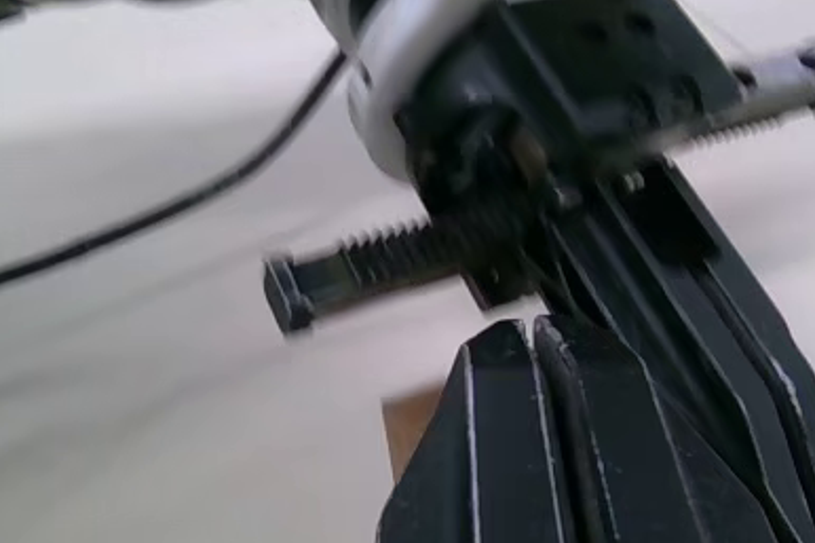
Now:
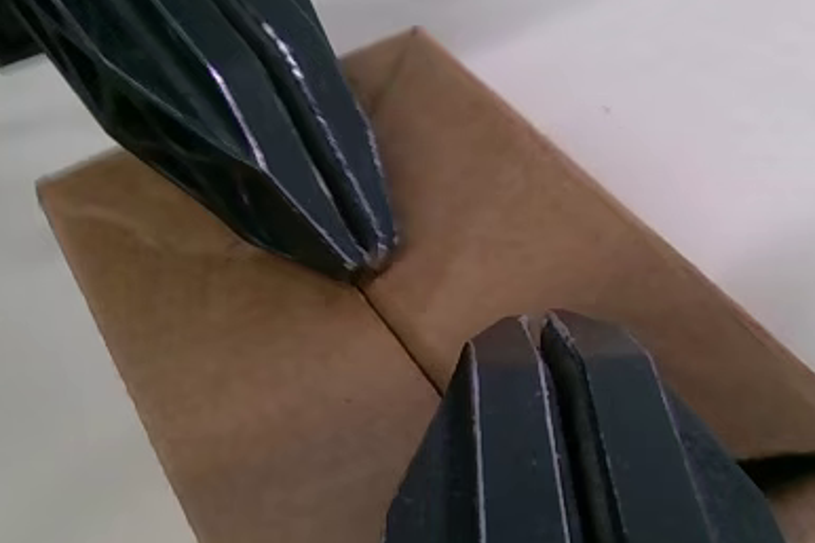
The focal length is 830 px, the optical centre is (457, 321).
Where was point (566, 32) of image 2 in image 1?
hidden
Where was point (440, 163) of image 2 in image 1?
hidden
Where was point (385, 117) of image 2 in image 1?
hidden
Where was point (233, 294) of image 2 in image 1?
hidden
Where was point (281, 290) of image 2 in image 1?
hidden
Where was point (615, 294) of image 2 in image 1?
out of view
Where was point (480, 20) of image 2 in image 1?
hidden
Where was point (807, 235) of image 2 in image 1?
out of view
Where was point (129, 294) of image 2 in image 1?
hidden
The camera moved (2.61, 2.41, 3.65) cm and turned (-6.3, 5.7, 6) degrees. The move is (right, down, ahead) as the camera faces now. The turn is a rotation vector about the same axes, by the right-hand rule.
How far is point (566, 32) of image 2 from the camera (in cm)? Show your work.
Same point in image 1: hidden, so can't triangulate
Depth by eye: about 25.4 cm
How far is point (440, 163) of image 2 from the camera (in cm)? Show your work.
Same point in image 1: hidden, so can't triangulate
Depth by eye: about 12.8 cm
